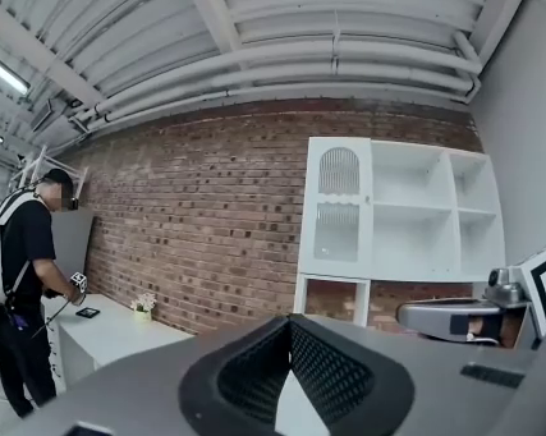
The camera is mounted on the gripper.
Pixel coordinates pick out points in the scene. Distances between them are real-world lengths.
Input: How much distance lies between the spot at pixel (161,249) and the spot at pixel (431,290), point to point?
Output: Around 1.786 m
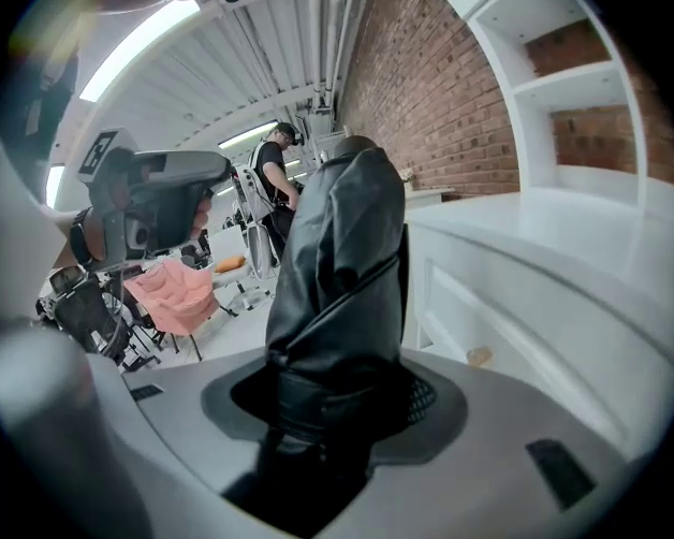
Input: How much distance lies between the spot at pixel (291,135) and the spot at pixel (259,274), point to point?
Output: Around 1.098 m
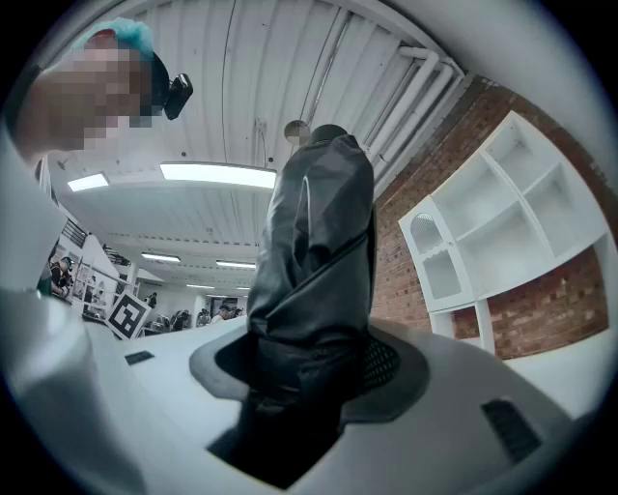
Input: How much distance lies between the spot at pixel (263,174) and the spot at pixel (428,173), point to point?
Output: Around 1.404 m
